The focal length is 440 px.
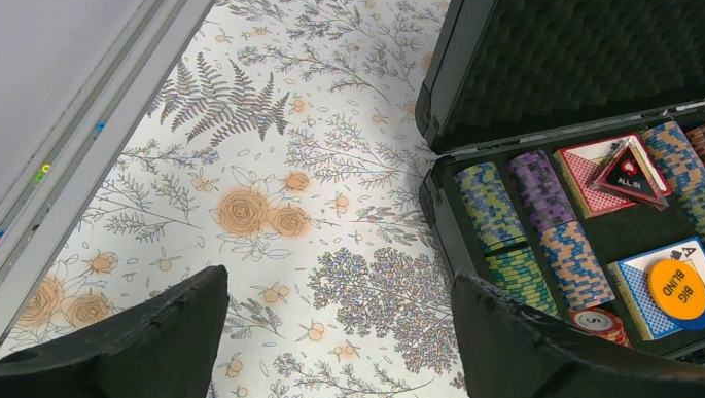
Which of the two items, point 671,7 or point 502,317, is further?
point 671,7

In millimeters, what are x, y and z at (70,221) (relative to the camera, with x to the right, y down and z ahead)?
(-236, 19, 361)

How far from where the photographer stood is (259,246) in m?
0.373

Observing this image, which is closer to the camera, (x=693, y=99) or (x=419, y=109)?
(x=419, y=109)

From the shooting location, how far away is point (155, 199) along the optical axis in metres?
0.373

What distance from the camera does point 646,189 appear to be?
0.391 metres

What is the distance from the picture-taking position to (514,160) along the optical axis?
38.4cm

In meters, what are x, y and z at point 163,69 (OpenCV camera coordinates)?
(-0.186, -0.127, 0.434)

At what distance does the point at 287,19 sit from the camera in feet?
1.557

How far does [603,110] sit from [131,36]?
482 mm

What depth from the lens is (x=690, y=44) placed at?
404 mm

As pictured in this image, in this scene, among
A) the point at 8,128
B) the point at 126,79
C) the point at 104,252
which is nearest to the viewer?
the point at 104,252

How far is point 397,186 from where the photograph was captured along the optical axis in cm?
42.0

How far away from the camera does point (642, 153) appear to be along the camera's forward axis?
40.5 centimetres

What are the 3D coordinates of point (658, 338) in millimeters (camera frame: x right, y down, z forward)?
(241, 111, 346)

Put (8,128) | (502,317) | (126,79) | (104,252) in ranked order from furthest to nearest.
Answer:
(126,79) > (8,128) > (104,252) > (502,317)

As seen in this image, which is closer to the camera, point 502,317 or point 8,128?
point 502,317

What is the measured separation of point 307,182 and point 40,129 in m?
0.258

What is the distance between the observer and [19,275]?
34.4 cm

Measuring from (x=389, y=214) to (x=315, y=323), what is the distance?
12.0 cm

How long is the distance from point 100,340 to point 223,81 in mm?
385

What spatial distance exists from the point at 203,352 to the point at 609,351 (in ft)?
0.321

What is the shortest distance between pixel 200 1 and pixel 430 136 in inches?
11.81
